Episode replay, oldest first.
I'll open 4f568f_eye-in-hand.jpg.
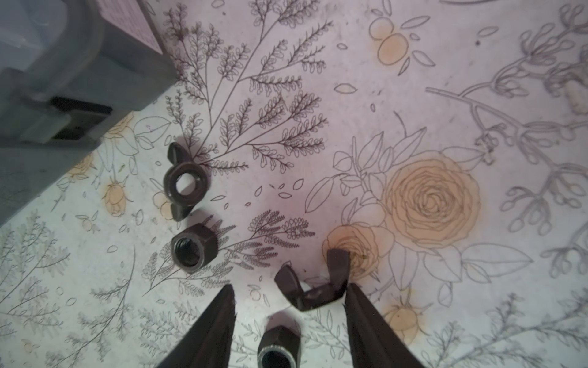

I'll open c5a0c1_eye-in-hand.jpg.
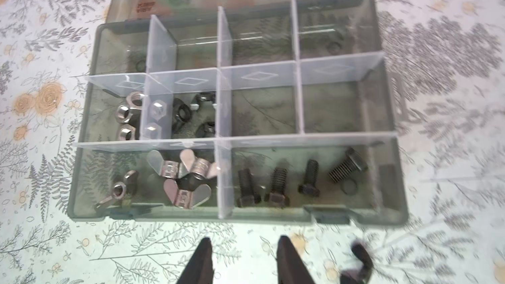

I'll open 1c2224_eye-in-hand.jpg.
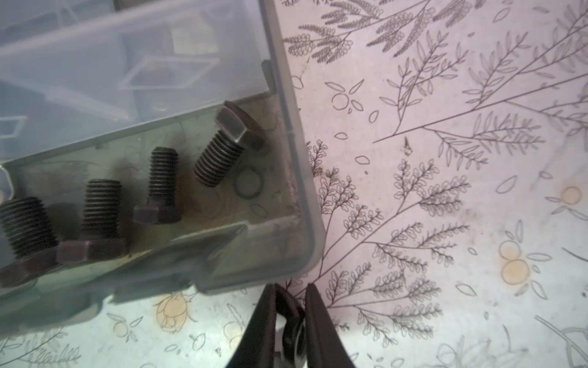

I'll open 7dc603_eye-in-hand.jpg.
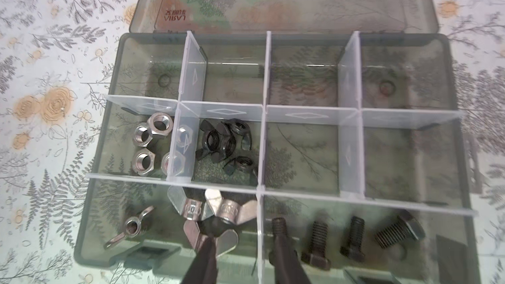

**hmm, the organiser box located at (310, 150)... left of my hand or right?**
right

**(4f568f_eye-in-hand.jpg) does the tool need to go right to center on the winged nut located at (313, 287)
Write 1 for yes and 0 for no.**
1

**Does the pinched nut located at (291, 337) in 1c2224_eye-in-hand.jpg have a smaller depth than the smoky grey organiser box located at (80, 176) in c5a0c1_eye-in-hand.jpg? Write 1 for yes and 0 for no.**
1

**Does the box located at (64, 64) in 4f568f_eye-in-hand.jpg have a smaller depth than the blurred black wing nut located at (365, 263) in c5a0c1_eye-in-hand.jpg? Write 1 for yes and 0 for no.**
1

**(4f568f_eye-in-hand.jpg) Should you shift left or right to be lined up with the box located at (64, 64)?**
left

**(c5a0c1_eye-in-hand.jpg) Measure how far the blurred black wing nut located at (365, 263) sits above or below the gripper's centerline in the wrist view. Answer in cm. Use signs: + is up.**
-10.5

